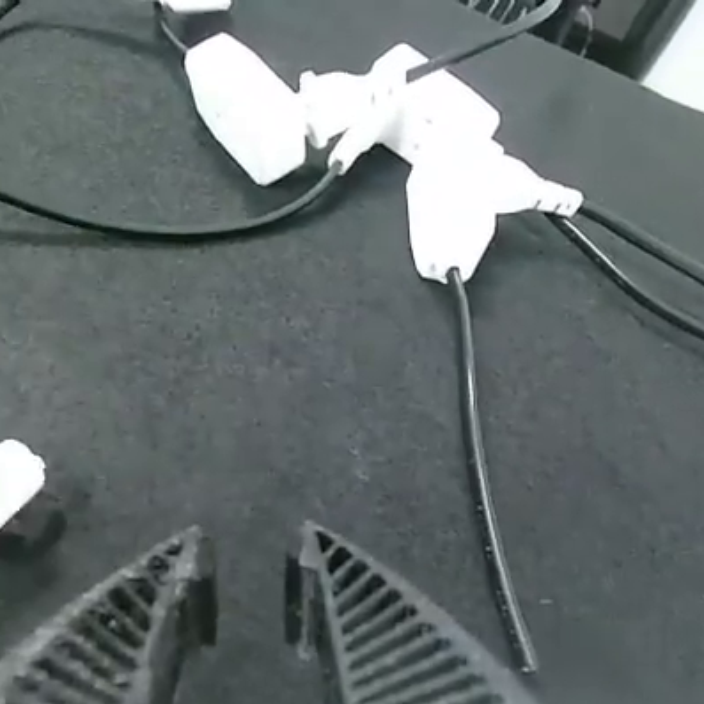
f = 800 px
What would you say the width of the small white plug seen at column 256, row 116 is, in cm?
2.8 cm

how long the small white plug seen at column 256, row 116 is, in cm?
5.2 cm

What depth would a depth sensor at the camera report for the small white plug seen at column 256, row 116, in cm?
26.0 cm

